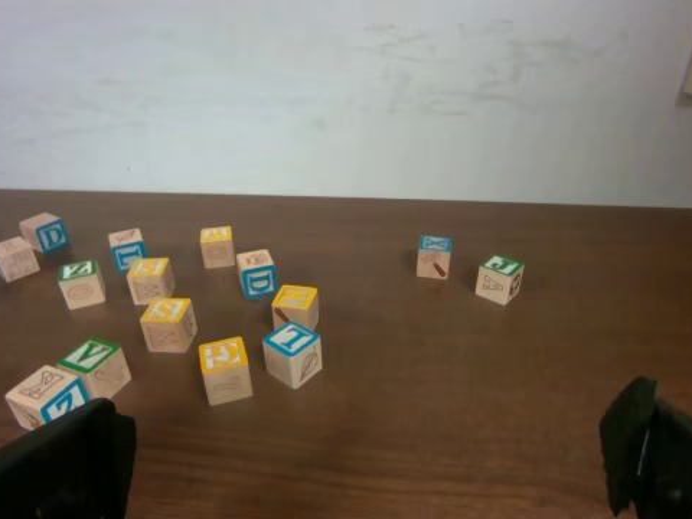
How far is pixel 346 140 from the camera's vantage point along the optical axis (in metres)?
0.606

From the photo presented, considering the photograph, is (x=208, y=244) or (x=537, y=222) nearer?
(x=208, y=244)

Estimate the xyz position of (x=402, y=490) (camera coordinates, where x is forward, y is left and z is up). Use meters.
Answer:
(0.267, -0.033, -0.132)

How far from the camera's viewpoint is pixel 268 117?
1.960 feet

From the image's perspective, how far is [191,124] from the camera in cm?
60.9

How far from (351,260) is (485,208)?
8.79 inches

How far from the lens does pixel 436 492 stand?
0.266m

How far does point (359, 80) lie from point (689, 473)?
0.556 m

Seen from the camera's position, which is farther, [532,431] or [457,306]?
[457,306]

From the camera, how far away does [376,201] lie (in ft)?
2.077

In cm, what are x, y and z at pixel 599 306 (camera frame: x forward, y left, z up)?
(42.4, -23.1, -4.3)

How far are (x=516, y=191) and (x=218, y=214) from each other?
1.295ft

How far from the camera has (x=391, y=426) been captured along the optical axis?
0.307 metres

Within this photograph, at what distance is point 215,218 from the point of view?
0.588 meters

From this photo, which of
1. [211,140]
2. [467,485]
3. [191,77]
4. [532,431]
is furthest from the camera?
[211,140]

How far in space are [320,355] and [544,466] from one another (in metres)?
0.171

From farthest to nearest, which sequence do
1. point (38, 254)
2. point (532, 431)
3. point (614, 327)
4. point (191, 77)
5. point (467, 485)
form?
point (191, 77)
point (38, 254)
point (614, 327)
point (532, 431)
point (467, 485)

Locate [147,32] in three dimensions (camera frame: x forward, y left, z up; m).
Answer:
(0.555, 0.237, 0.272)

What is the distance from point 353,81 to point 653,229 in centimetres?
40.5

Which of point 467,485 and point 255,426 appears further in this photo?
point 255,426

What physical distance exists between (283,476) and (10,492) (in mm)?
233

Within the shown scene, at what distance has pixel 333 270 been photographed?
479mm

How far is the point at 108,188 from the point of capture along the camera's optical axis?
2.180ft
